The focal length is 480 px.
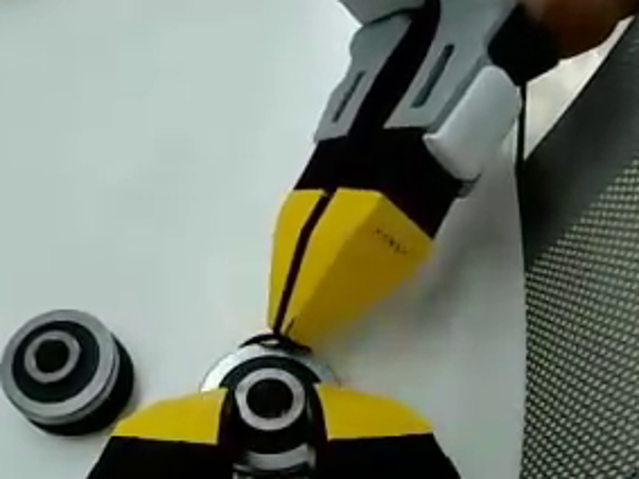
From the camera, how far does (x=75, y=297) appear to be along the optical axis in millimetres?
171

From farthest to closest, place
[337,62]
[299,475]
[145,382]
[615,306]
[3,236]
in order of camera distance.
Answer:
[337,62]
[3,236]
[615,306]
[145,382]
[299,475]

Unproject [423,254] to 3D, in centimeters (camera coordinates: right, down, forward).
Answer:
(3.0, 0.5, 13.5)

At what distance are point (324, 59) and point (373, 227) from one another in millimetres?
221

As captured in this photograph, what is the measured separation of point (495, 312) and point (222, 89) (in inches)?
8.15

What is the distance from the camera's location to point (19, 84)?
296 millimetres

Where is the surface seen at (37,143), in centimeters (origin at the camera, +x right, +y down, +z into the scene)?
(-16.6, -5.2, 24.3)

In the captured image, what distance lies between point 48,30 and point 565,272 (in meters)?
0.465

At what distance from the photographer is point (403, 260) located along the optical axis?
0.134 m

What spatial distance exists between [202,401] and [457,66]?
112 millimetres

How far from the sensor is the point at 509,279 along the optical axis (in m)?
0.184

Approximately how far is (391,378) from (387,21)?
0.446ft

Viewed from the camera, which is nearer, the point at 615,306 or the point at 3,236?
the point at 615,306

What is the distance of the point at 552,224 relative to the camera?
22.3cm

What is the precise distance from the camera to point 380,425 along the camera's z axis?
0.094 meters

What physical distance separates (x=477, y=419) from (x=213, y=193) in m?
0.148

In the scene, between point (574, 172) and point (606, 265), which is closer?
point (606, 265)

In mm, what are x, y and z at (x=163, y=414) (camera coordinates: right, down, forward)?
(-33, 39, 96)

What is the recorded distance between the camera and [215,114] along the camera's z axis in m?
0.263

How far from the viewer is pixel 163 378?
0.494 ft

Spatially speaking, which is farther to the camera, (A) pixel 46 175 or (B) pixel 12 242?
(A) pixel 46 175

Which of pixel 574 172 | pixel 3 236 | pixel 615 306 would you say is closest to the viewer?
pixel 615 306

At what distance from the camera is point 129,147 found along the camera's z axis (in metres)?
0.239
